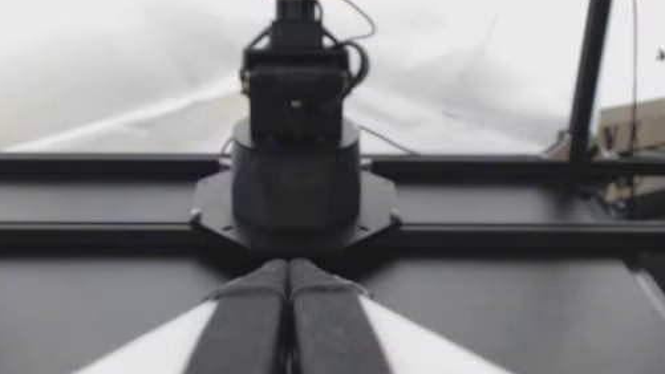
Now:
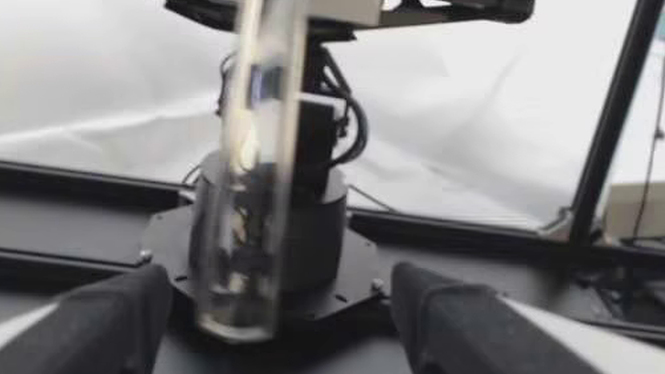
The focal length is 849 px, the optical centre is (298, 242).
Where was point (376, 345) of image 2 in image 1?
[402, 266]
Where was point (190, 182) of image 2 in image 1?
[227, 151]
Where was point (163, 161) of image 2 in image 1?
[203, 137]
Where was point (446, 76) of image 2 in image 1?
[444, 28]
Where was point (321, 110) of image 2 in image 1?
[323, 69]
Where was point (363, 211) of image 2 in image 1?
[381, 157]
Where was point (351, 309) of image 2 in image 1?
[372, 237]
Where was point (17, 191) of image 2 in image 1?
[83, 177]
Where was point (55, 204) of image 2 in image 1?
[115, 184]
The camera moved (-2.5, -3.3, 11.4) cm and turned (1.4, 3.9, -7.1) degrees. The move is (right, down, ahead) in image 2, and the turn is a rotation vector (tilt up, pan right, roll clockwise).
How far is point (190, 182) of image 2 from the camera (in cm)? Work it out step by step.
In image 1: (227, 151)
Lens distortion: small
Corrected for the turn = (227, 151) rotated by (-1.4, -3.9, 7.1) degrees = (179, 160)
Parallax in y = 160 - 182 = -22 px
Pixels from centre = 160 - 242 = -82 px
Depth = (focal length * move down - pixels from centre * move ahead) / parallax = (849 * (-3.3) - (-82) * 11.4) / (-22) = (-2801.7 - (-934.8)) / (-22) = -1866.9 / (-22) = 84.9 cm
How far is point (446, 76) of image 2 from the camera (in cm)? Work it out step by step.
In image 1: (444, 28)
Lens distortion: small
Corrected for the turn = (444, 28) rotated by (-1.4, -3.9, 7.1) degrees = (408, 68)
Parallax in x = 408 - 446 = -38 px
Pixels from centre = 408 - 298 = 110 px
Depth = (focal length * move right - pixels from centre * move ahead) / parallax = (849 * (-2.5) - 110 * 11.4) / (-38) = (-2122.5 - 1254) / (-38) = -3376.5 / (-38) = 88.9 cm
